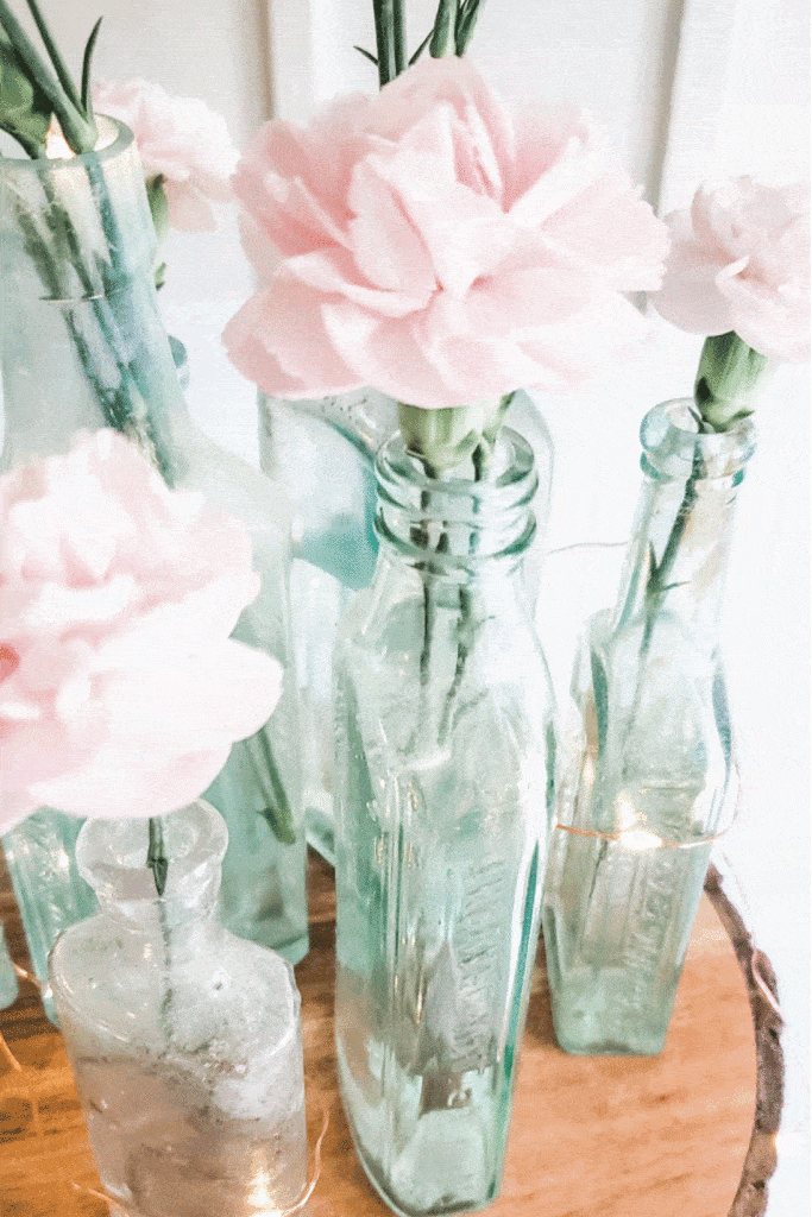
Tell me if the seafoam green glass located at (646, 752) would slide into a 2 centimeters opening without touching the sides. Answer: No.
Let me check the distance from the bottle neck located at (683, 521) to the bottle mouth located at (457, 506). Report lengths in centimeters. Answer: Around 6.9 centimeters.
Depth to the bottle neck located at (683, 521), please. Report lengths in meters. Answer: Around 0.325 meters.
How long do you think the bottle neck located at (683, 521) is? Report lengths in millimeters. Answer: Around 43 millimeters.
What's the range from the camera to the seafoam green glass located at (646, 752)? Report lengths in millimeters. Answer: Around 352 millimeters.
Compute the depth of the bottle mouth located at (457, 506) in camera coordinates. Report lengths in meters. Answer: Around 0.273 meters.
